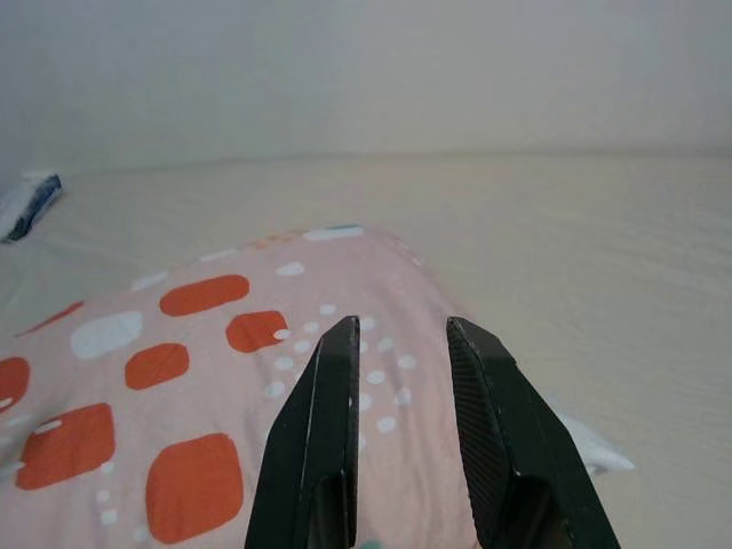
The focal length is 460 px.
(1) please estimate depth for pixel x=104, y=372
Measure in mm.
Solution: About 332 mm.
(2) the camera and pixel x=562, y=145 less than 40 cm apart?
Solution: Nope.
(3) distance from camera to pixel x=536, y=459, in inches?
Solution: About 2.7 in.
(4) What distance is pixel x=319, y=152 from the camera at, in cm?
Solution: About 87.9 cm.
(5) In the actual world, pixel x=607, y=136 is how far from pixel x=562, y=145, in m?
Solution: About 0.084 m.
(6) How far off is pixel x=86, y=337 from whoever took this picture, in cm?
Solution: About 36.1 cm.
